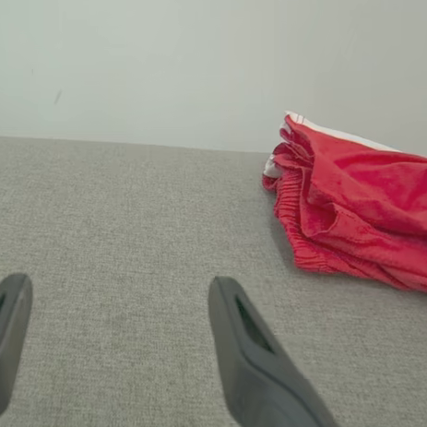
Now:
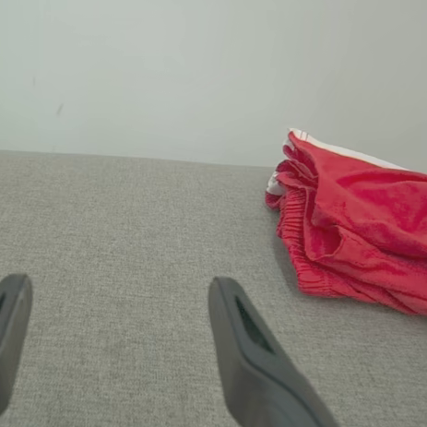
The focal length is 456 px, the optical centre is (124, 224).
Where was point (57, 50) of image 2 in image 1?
[55, 37]
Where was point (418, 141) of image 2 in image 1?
[413, 128]
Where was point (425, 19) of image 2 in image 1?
[421, 6]
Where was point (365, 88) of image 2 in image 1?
[361, 74]
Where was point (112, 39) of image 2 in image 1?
[110, 26]
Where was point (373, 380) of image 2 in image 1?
[366, 350]
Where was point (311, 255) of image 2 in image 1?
[307, 232]
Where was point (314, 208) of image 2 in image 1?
[310, 187]
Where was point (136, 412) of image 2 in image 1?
[137, 380]
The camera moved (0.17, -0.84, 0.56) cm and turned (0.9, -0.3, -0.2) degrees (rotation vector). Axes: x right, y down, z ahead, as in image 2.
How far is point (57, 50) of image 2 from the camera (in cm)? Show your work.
Same point in image 1: (55, 37)
Lens distortion: small
With the camera's turn undone = (55, 37) rotated by (-0.9, 0.3, 0.2) degrees = (59, 45)
Parallax in y = 45 − 50 = -5 px, too small to triangulate
Estimated depth ≈ 56.7 cm
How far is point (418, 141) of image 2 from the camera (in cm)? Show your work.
Same point in image 1: (413, 128)
Lens distortion: too large to triangulate
Estimated depth ≈ 60.6 cm
